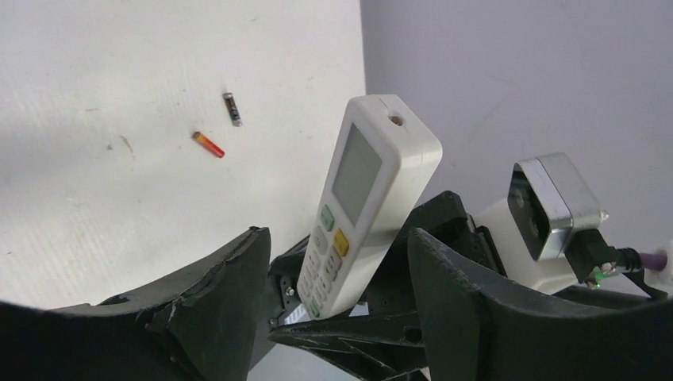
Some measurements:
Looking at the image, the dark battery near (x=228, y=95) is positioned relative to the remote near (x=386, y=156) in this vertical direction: up.
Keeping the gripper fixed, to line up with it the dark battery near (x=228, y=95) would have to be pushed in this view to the right.
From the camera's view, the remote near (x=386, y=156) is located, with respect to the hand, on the right.
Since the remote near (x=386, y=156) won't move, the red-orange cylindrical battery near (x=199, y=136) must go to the right in the image to meet it.
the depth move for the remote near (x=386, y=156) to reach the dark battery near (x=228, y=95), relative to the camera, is farther
